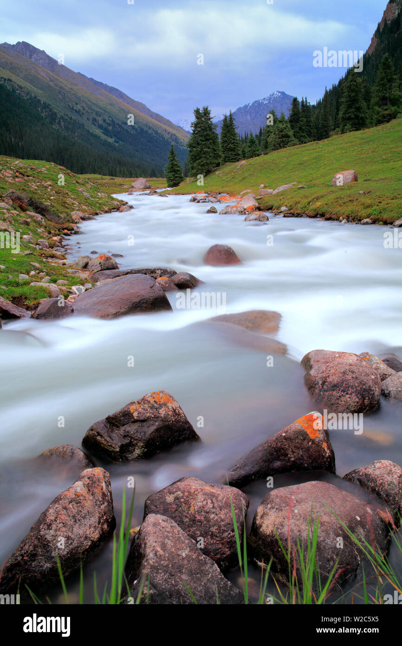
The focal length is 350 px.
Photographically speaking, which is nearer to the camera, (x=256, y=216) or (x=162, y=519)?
(x=162, y=519)

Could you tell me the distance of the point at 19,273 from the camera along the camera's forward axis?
1214 cm

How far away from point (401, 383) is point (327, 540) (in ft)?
11.5

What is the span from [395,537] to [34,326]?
858cm

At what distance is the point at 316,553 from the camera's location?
297 cm

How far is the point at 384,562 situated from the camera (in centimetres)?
303

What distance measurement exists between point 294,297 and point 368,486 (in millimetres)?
8493

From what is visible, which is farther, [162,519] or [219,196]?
[219,196]

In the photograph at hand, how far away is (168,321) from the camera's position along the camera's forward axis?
984 centimetres

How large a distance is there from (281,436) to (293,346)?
395cm

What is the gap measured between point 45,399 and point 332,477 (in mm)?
4808

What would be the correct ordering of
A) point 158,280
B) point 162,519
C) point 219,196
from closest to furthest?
1. point 162,519
2. point 158,280
3. point 219,196

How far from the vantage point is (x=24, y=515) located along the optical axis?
12.7 ft

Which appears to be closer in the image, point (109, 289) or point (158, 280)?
point (109, 289)

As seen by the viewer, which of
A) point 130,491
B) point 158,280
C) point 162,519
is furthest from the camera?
point 158,280

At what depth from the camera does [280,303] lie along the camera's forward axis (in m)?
11.2

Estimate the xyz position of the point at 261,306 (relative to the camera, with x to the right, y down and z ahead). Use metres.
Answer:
(1.89, -0.50, 10.85)

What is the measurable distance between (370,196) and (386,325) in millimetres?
18992

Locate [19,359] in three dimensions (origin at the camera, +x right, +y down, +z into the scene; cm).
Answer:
(-390, 77, 746)

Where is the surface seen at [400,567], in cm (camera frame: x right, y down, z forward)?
(180, 220, 313)

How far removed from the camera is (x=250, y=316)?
9.95 metres

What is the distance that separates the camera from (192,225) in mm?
26688

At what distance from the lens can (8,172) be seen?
27312 millimetres
